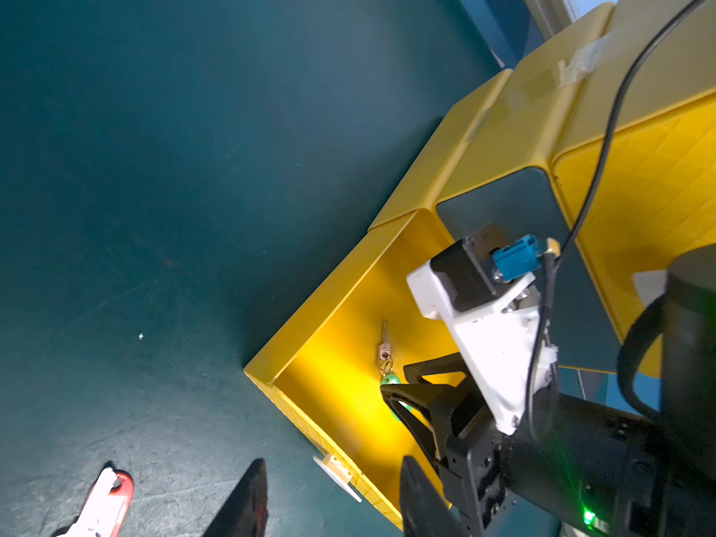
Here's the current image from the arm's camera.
depth from camera for pixel (x=213, y=151)

20.5 centimetres

depth check: pixel (x=471, y=236) vs pixel (x=125, y=153), which is farther

Pixel (x=125, y=153)

How far off is pixel (x=369, y=406) from whoever took this picture?

26.2 centimetres

Please report the distance between the lens and pixel (x=46, y=108).

15.5 centimetres

